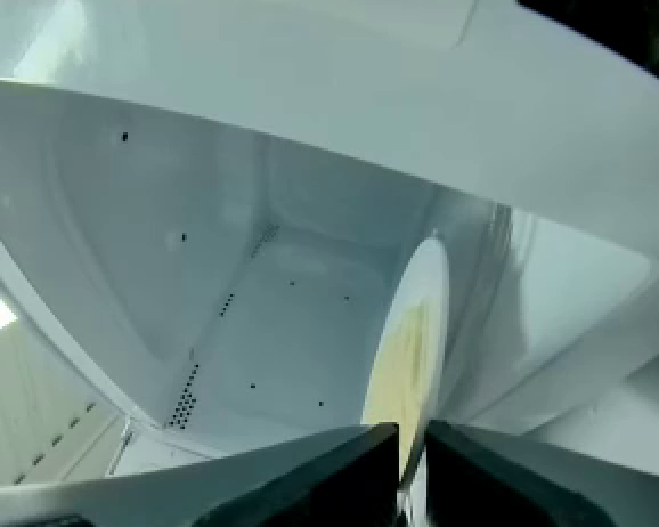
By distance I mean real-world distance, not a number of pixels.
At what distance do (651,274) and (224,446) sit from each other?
30.0 cm

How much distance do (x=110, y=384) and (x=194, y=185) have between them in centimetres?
15.8

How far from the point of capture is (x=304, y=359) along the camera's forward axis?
33.4cm

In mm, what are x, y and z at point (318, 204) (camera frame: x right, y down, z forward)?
(-14, -67, 390)

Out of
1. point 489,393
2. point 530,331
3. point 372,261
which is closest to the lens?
point 530,331

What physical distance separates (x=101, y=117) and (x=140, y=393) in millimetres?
175

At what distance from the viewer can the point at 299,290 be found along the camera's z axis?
15.25 inches

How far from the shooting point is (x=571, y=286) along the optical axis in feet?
0.245

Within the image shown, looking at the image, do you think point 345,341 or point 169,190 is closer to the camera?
point 169,190

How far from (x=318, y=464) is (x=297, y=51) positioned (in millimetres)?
85

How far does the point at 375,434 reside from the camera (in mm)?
96

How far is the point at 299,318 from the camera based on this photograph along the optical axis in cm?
36.5

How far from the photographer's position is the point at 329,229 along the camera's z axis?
413 mm

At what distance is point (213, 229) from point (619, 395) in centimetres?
32.7

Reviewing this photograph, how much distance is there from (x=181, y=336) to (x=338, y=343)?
0.151 metres

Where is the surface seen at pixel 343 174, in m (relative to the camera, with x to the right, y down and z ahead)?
(0.013, -0.093, 0.354)

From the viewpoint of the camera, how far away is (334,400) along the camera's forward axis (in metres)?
0.307

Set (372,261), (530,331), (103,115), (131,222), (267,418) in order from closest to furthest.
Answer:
(530,331)
(103,115)
(131,222)
(267,418)
(372,261)

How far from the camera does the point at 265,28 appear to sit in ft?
0.127

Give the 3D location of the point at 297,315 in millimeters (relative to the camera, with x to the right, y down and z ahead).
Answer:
(-34, 55, 367)

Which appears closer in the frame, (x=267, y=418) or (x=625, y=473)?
(x=625, y=473)

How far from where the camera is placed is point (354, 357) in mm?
342

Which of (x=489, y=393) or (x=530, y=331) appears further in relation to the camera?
(x=489, y=393)
